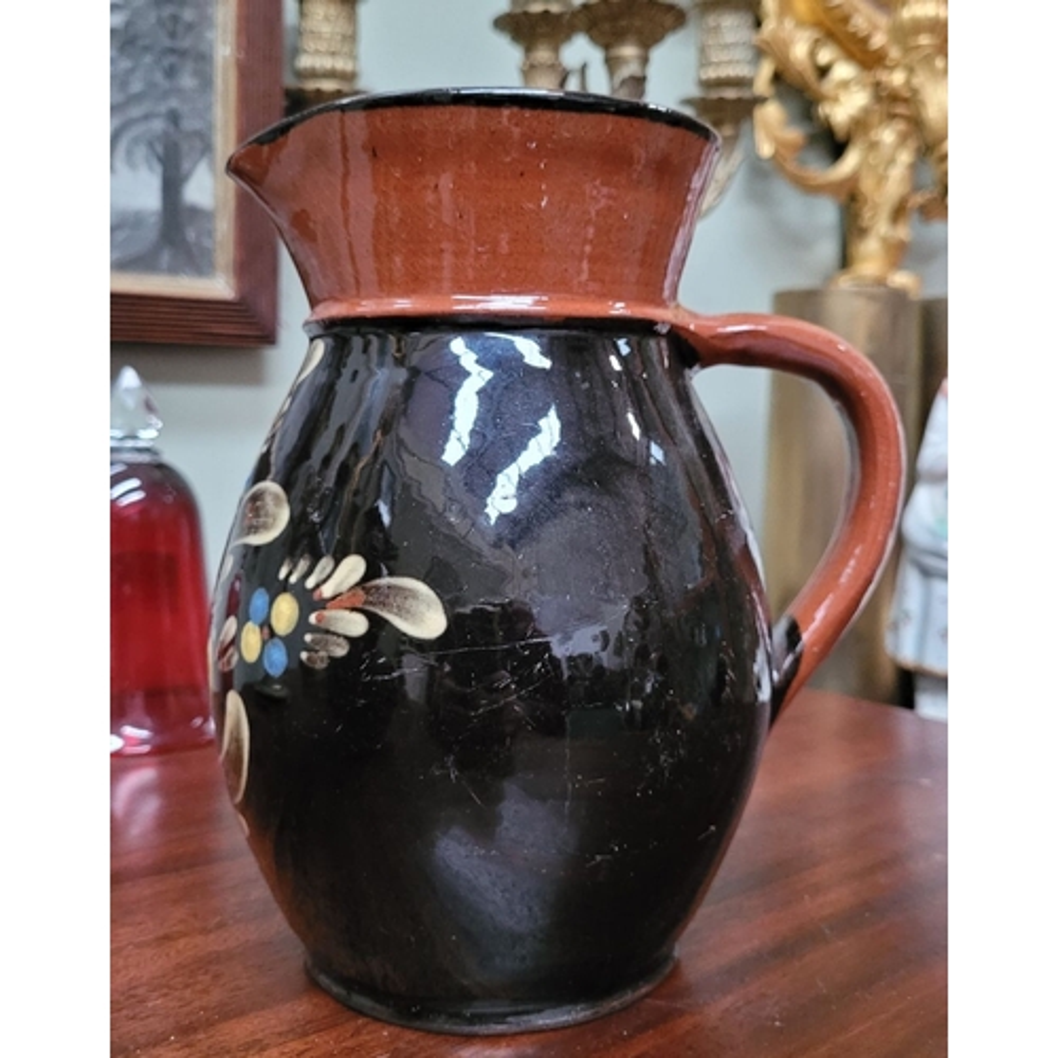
1. Give me the width of the earthenware jug at (511, 559), please. Reply in plain English.
In reality, the earthenware jug at (511, 559) is 15.5 cm wide.
2. What would the red glass vessel measure tip to tip? Reply in plain English.
The length of the red glass vessel is about 15.3 cm.
3. How long does the dark base of jug at (483, 1010) measure from end to end? Reply in plain English.
The longest visible dimension of the dark base of jug at (483, 1010) is 8.6 cm.
